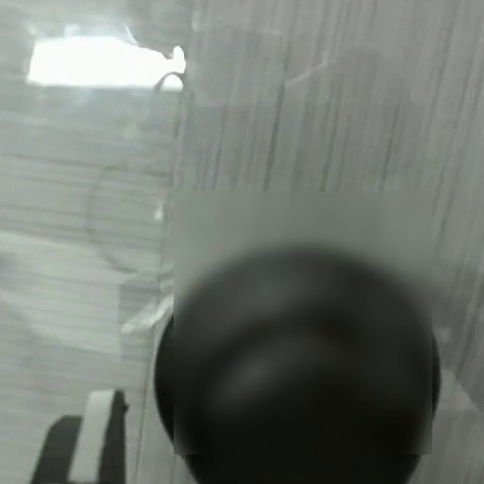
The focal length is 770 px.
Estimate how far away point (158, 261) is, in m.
0.20
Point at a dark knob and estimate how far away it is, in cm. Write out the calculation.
Pixel: (303, 395)
Edges: (156, 391), (439, 391)
Apparent size = 439 − 156 = 283 px
Real size ≈ 6.2 cm
Depth = focal length × real size / apparent size = 770 × 6.2 / 283 = 16.9 cm
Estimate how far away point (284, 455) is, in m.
0.16
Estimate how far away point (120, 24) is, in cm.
17.5
